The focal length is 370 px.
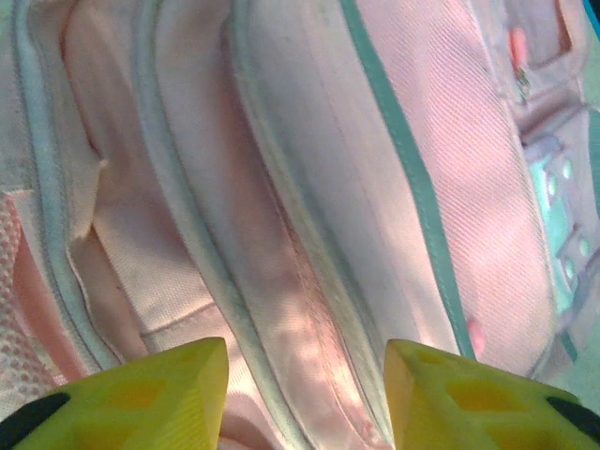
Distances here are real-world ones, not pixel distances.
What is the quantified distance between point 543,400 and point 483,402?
0.036 ft

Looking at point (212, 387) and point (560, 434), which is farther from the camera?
point (212, 387)

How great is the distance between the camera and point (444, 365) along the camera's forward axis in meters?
0.07

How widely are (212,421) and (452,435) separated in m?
0.05

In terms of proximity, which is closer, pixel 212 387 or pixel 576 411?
pixel 576 411

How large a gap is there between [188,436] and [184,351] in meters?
0.02

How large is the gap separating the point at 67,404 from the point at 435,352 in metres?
0.07

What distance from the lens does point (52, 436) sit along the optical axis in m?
0.05

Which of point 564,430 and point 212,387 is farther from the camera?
point 212,387

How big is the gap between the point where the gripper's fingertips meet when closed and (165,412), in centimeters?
4.2

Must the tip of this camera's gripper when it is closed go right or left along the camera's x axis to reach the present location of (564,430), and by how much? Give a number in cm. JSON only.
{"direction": "right", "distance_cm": 3.8}

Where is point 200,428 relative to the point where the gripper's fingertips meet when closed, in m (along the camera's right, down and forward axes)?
(-0.021, 0.006, -0.021)

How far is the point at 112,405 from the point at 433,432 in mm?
55

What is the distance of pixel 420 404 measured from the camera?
67mm

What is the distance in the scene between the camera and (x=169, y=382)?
6.9 centimetres

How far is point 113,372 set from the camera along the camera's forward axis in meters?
0.07

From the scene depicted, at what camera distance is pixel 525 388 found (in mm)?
65

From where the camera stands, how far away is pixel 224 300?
0.346 ft

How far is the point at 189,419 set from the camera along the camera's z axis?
0.218ft

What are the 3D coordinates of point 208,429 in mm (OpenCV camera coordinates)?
(-20, 44, 78)

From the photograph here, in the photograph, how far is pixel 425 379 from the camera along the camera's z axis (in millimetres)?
69

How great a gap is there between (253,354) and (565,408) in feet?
0.25

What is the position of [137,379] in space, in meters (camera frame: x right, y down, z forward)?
(-0.032, 0.030, 0.070)

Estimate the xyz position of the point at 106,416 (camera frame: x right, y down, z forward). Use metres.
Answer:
(-0.031, 0.031, 0.058)
